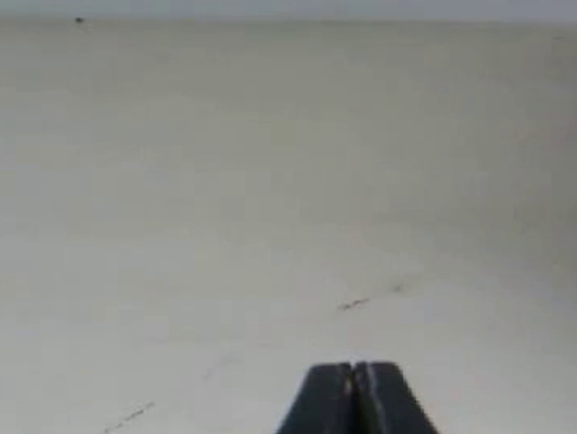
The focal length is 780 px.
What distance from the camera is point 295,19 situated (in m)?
0.658

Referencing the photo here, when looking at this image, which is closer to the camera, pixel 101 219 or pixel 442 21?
pixel 101 219

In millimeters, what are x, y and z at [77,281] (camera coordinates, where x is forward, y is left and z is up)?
(400, 104, -32)

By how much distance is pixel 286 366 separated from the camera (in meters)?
0.348

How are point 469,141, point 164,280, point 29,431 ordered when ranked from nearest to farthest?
point 29,431, point 164,280, point 469,141

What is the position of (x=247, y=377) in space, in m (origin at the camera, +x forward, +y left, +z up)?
(0.344, 0.017, -0.070)

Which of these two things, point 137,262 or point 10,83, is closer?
point 137,262

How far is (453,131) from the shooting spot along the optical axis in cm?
50.7

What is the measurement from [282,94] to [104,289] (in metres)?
0.218

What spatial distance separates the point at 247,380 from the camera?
342mm

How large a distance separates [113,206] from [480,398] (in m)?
0.232

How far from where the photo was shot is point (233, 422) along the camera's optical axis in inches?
12.81

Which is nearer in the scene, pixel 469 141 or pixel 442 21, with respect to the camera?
pixel 469 141

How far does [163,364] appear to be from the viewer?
0.352 m

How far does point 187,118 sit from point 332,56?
0.448ft

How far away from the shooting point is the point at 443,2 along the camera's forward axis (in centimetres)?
63.4

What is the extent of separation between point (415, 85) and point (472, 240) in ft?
0.592

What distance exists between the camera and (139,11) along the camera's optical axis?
2.186 ft

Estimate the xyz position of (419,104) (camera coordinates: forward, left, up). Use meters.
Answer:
(0.538, -0.091, 0.078)

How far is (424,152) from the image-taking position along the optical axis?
48.7 cm

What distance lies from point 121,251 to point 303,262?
9.6 centimetres

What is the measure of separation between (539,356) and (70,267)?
0.769 ft

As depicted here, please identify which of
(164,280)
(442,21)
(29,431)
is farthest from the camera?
(442,21)
